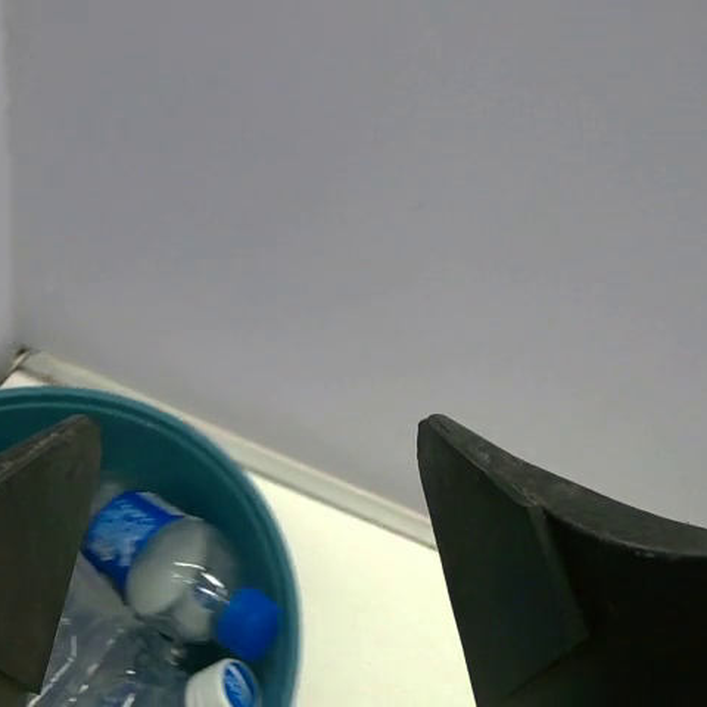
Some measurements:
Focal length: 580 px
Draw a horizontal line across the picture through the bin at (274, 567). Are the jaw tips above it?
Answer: Yes.
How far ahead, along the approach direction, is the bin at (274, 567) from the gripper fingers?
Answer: 27 mm ahead.
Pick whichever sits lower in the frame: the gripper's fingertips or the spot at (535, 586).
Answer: In the frame, the spot at (535, 586) appears lower than the gripper's fingertips.
